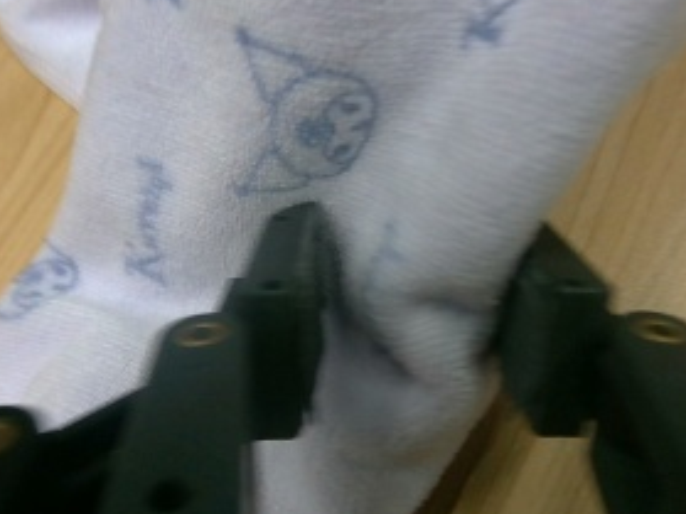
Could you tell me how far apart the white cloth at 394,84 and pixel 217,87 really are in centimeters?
about 3.4 centimeters
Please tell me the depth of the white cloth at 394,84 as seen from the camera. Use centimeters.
about 9.2 centimeters
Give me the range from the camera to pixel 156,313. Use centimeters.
about 12.4 centimeters
